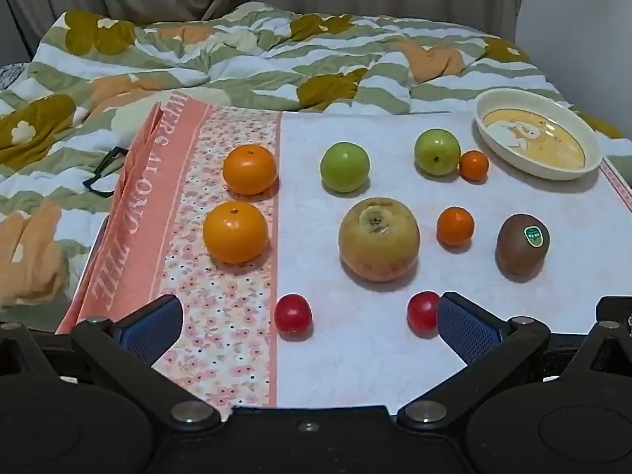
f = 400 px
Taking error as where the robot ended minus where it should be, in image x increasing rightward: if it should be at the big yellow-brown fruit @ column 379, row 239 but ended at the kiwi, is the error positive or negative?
positive
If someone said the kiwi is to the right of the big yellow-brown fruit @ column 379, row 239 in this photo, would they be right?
yes
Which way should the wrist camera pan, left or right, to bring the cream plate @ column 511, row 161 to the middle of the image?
right
